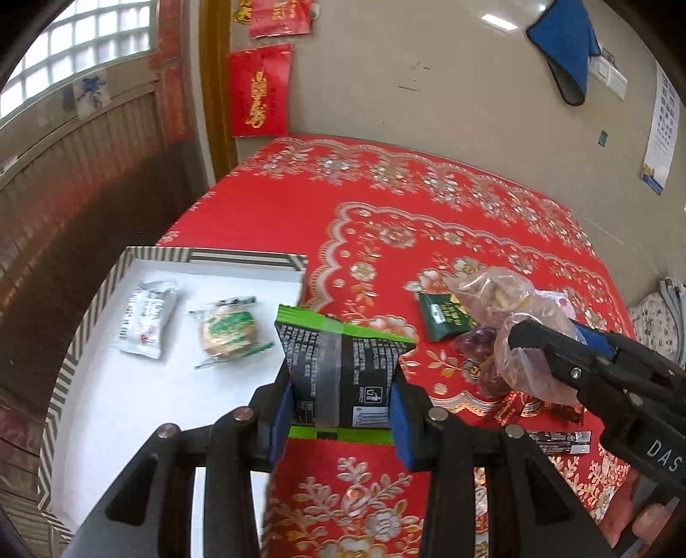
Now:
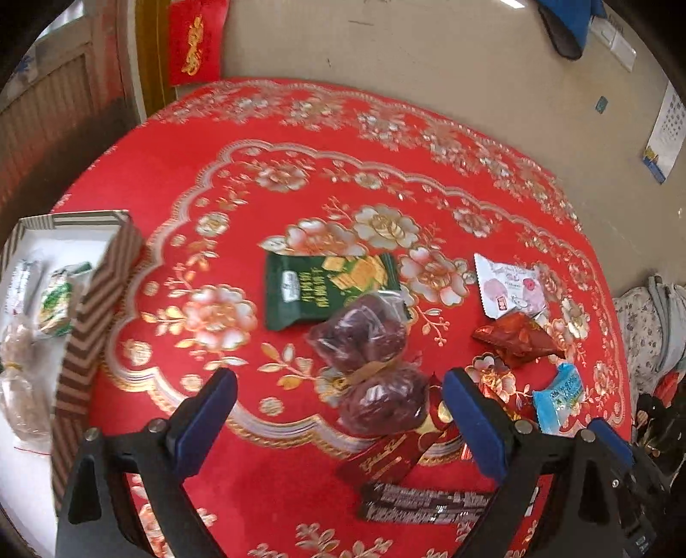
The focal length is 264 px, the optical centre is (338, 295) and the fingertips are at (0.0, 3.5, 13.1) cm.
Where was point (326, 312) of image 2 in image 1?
[461, 328]
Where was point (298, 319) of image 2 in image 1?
[447, 334]
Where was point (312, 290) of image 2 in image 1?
[450, 315]
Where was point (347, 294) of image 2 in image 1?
[468, 317]
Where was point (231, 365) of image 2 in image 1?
[410, 367]
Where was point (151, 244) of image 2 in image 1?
[313, 284]
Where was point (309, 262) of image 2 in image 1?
[441, 298]
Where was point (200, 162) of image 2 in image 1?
[323, 218]
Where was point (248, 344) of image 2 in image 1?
[417, 352]
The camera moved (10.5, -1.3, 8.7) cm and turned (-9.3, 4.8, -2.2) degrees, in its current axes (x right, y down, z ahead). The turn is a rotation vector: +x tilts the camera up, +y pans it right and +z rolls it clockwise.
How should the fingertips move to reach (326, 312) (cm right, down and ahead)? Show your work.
In image 1: (461, 328)
Lens distortion: too large to triangulate
Depth by eye: about 15.7 cm
Right of the camera = (x - centre x) * depth / focal length = (326 - 338) * 15.7 / 264 = -0.7 cm
Down from the camera = (y - centre y) * depth / focal length = (312 - 295) * 15.7 / 264 = 1.0 cm
From the fingertips = (right, down, depth) - fingertips = (-0.7, 1.0, 15.7) - (0.0, 3.5, 13.1) = (-0.7, -2.5, 2.6) cm
Is that point where the fingertips would close? no
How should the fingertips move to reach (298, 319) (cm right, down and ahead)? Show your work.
In image 1: (447, 334)
Lens distortion: too large to triangulate
Depth by eye: about 15.3 cm
Right of the camera = (x - centre x) * depth / focal length = (298 - 338) * 15.3 / 264 = -2.3 cm
Down from the camera = (y - centre y) * depth / focal length = (319 - 295) * 15.3 / 264 = 1.4 cm
From the fingertips = (right, down, depth) - fingertips = (-2.3, 1.4, 15.3) - (0.0, 3.5, 13.1) = (-2.3, -2.1, 2.2) cm
Is that point where the fingertips would close? no
